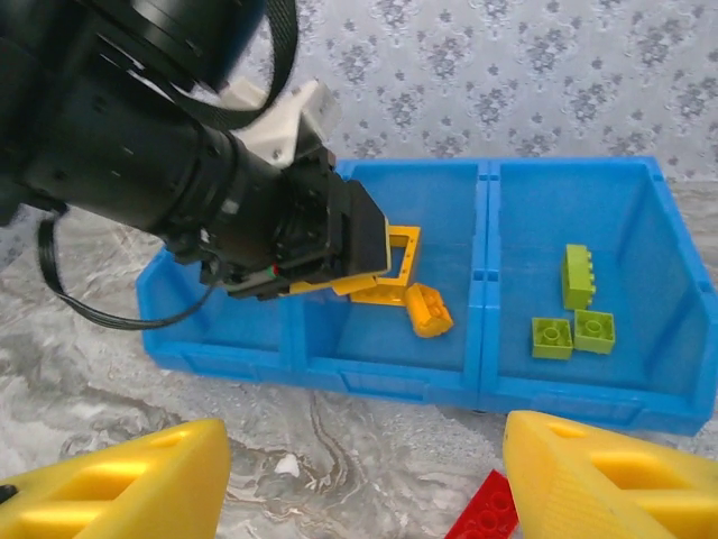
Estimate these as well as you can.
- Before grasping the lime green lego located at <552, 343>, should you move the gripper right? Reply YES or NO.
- YES
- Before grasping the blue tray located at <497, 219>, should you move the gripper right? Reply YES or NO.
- YES
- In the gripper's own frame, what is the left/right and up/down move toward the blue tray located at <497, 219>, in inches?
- The sideways and vertical offset from the gripper's axis to the blue tray located at <497, 219> is 4.7 in to the right and 2.0 in down.
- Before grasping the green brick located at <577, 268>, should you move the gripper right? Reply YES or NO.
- YES
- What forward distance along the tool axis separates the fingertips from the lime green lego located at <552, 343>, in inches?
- 10.1 in from the fingertips.
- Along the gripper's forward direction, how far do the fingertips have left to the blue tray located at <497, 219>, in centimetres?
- 29.2 cm along the approach axis.
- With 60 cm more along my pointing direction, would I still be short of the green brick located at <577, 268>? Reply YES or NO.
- NO
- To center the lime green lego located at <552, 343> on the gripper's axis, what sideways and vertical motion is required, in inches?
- It's 6.8 in to the right and 6.1 in down.
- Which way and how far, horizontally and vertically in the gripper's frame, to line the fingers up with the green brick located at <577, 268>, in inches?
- To line the gripper up with the green brick located at <577, 268> in its own frame, it should move 8.4 in to the right and 4.3 in down.
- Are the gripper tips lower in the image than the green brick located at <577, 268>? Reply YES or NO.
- YES.
